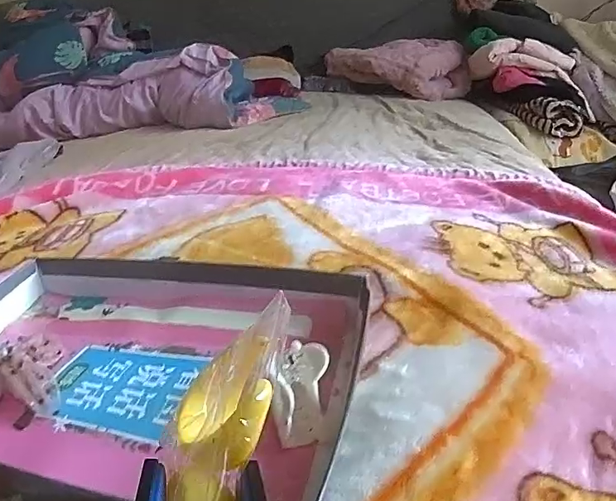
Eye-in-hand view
(1) What is the distance between the camera and point (585,174)?
Solution: Roughly 5 ft.
(2) Which object lies further away from the lens, point (329,98) or point (131,20)?
Solution: Point (131,20), it's more distant.
(3) Find the depth of point (74,113).
Solution: Depth: 4 ft.
(4) Roughly how far is point (329,98) from point (433,314) in the actual scene?
Solution: I'd say 4 ft.
